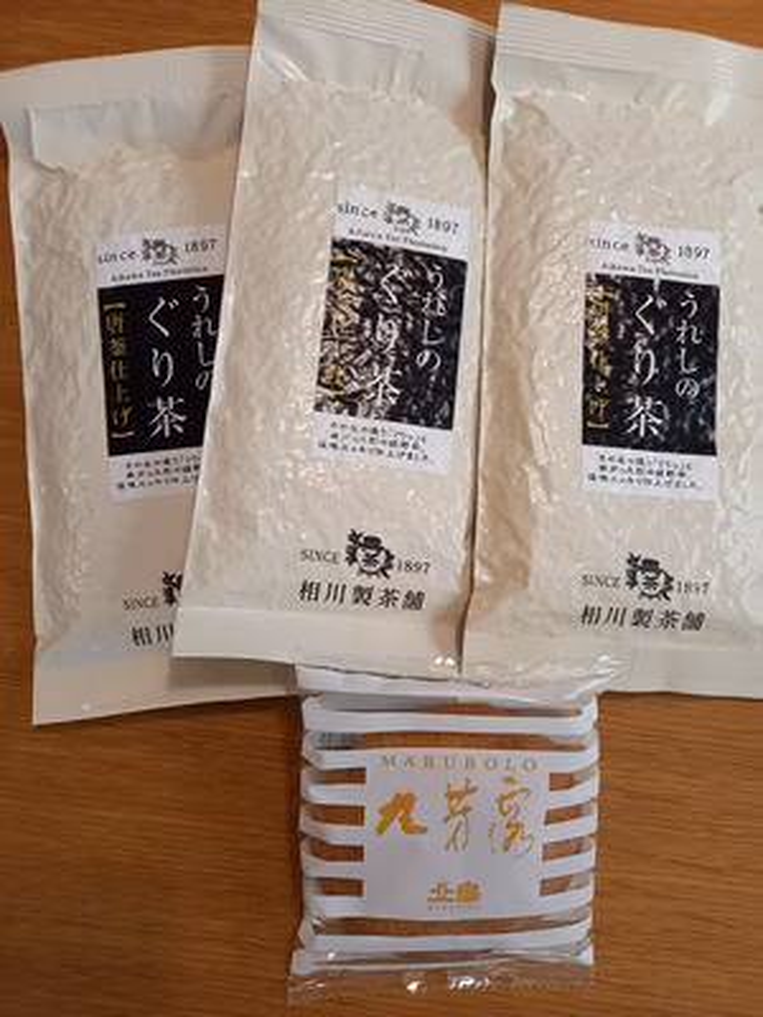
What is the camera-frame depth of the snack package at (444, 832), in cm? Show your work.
Edge pixels: (444, 680), (444, 988)
Real size across the view ~ 9.5 cm
Apparent size = 988 - 680 = 308 px
Focal length ~ 730 px
Depth = focal length * real size / apparent size = 730 * 9.5 / 308 = 22.5 cm
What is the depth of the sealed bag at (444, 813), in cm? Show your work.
Edge pixels: (444, 681), (444, 988)
Real size across the view ~ 9.5 cm
Apparent size = 988 - 681 = 307 px
Depth = focal length * real size / apparent size = 730 * 9.5 / 307 = 22.6 cm
